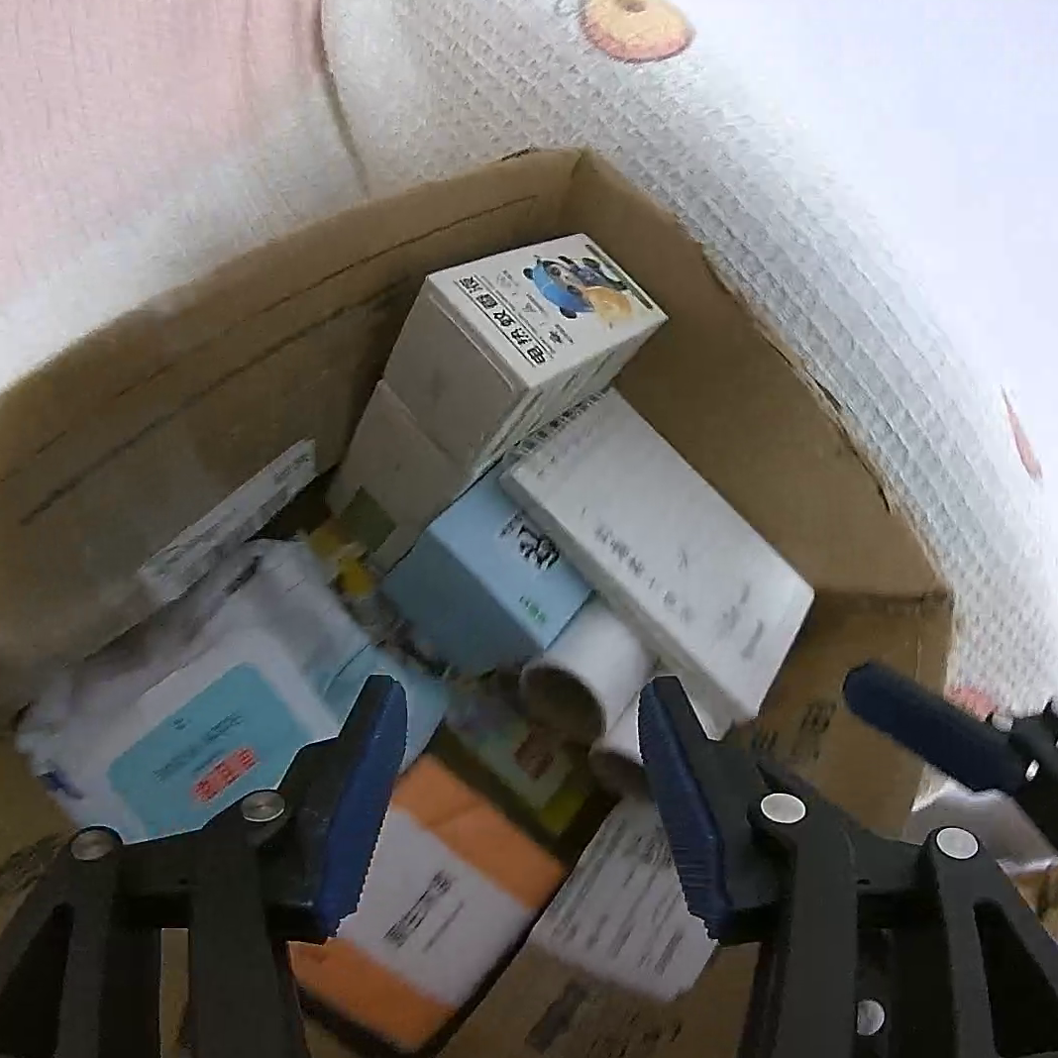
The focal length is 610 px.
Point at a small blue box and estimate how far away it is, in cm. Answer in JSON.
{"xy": [485, 584], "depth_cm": 19.0}
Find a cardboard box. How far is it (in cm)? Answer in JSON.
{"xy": [507, 339], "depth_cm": 15.6}
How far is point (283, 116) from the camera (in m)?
0.226
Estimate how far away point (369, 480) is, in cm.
21.2
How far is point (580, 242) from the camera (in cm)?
18.7
